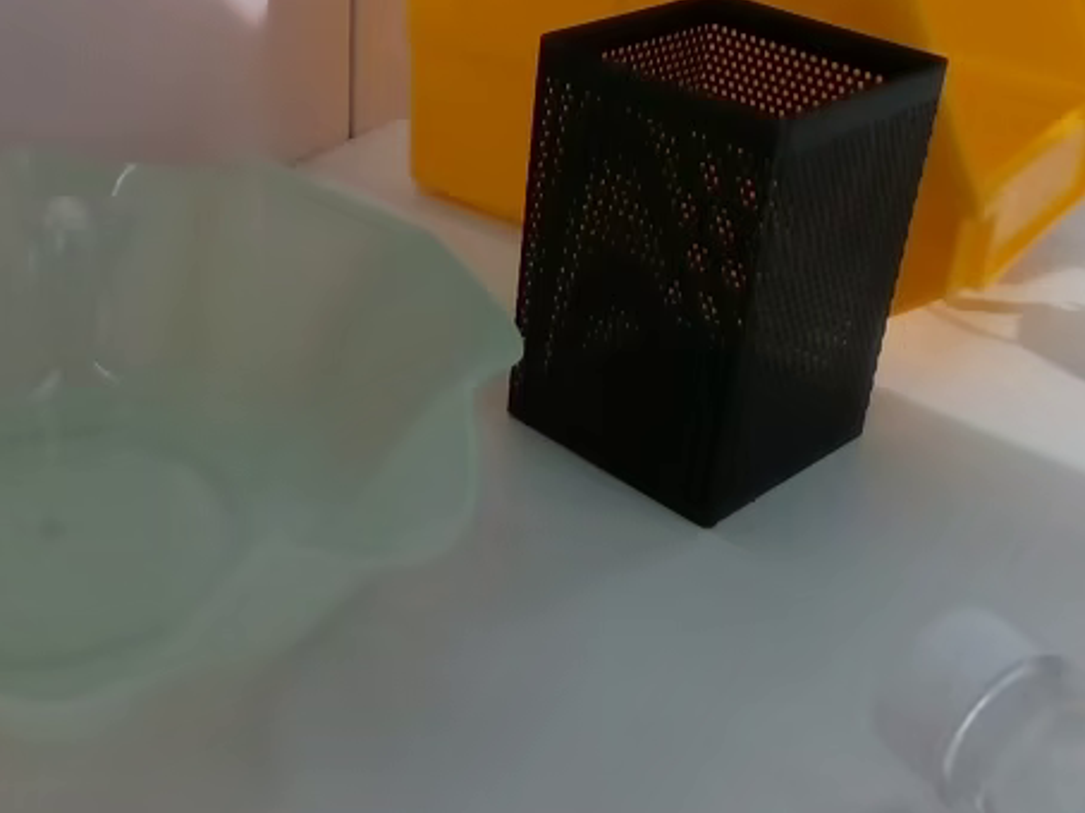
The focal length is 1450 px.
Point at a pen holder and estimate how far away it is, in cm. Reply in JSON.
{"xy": [727, 240], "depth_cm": 33.2}
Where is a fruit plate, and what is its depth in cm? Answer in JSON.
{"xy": [41, 455], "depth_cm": 38.1}
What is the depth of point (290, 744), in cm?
29.6
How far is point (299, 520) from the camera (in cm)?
36.1
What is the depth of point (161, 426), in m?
0.395
